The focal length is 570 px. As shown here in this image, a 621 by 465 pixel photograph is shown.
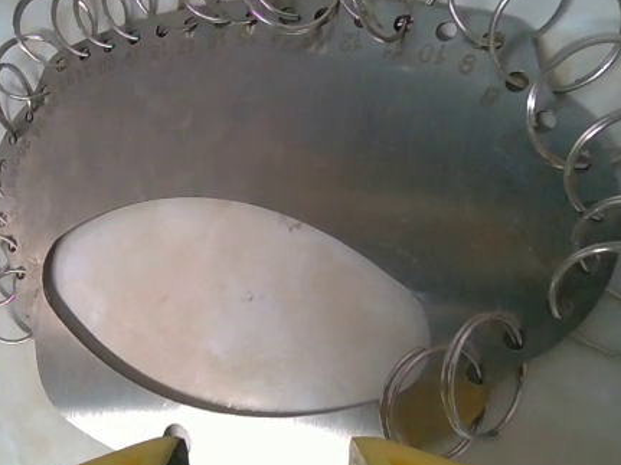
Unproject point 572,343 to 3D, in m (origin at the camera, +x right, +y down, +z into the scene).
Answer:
(0.048, 0.020, 0.106)

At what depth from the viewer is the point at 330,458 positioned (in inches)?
4.84

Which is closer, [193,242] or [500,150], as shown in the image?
[500,150]

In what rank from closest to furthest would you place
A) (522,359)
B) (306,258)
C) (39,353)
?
(522,359), (306,258), (39,353)

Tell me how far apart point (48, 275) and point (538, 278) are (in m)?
0.135

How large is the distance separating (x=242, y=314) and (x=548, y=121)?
7.8 centimetres

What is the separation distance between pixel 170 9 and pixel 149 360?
0.097 metres

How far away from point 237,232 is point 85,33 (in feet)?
0.276

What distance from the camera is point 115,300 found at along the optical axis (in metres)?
0.154

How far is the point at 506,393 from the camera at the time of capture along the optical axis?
11.0cm

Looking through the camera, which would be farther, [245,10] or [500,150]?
[245,10]

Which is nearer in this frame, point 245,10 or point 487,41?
point 487,41

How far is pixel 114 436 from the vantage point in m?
0.149

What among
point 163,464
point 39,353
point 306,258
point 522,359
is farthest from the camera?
point 39,353

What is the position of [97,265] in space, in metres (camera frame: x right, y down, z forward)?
(-0.061, 0.010, 0.159)

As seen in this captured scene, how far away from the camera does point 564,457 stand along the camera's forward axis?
0.343 ft

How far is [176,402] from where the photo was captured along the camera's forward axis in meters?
0.141

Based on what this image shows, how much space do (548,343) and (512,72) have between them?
5.3 cm

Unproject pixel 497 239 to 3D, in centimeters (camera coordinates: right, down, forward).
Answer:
(3.6, 0.2, 11.3)

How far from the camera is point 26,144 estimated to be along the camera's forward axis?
17.6cm

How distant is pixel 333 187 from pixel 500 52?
4.3 cm

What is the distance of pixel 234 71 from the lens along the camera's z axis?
14.4 centimetres

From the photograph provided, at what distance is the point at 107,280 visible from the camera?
15.6 cm
